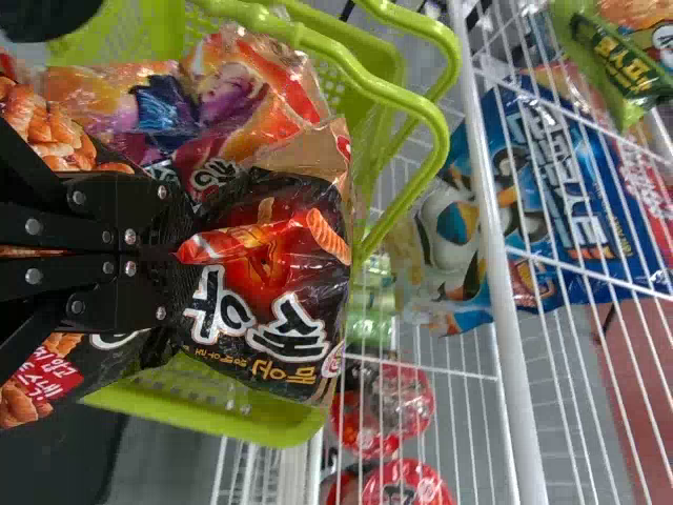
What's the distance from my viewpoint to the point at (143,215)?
The distance from the camera to the point at (143,215) is 13 cm.
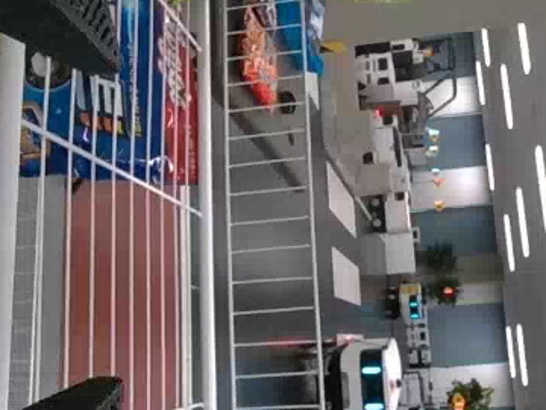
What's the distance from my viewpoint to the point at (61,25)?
The distance from the camera to the point at (61,25) is 13 cm.
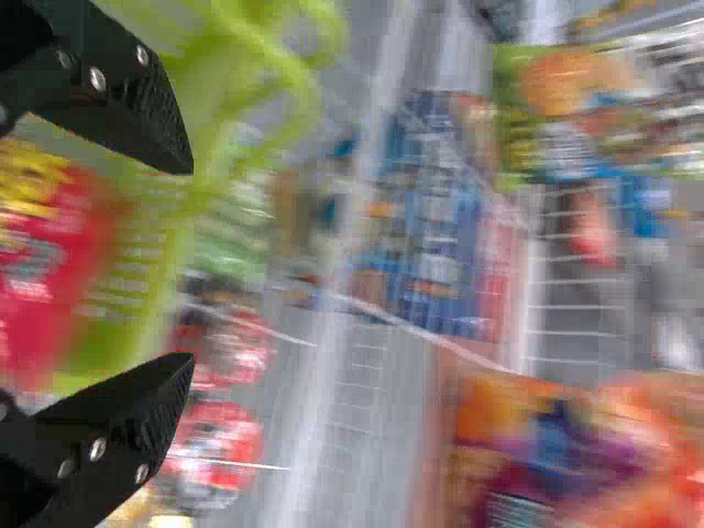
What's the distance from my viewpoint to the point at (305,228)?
The distance from the camera to the point at (305,228) is 52 cm.
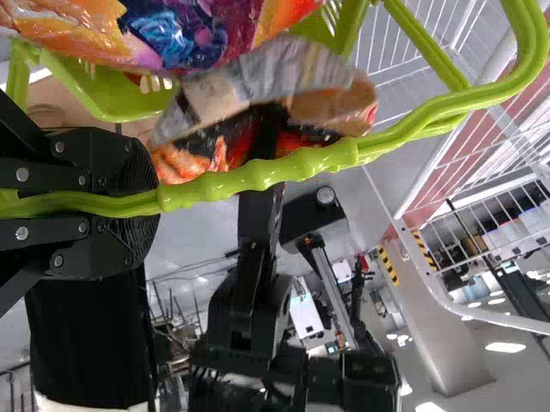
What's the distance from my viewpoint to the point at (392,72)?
The distance from the camera to the point at (392,72) is 64 cm.
